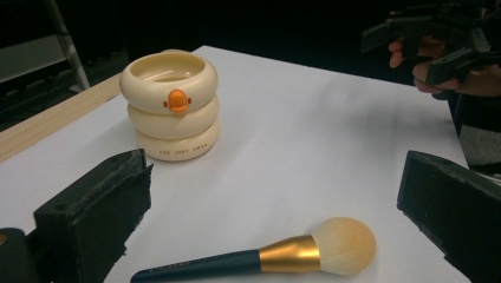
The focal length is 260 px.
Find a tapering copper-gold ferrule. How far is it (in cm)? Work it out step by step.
Location: (291, 256)
Endpoints: (260, 259), (318, 252)
Apparent size = √((318 − 260)² + (259 − 252)²) = 58 px
Physical size ≈ 4.7 cm
Depth = focal length × physical size / apparent size = 260 × 4.7 / 58 = 21.1 cm
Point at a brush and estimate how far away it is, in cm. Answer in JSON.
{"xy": [334, 250], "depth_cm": 19.7}
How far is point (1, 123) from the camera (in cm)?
148.1
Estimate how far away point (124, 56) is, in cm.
238.0
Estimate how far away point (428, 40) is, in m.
0.315
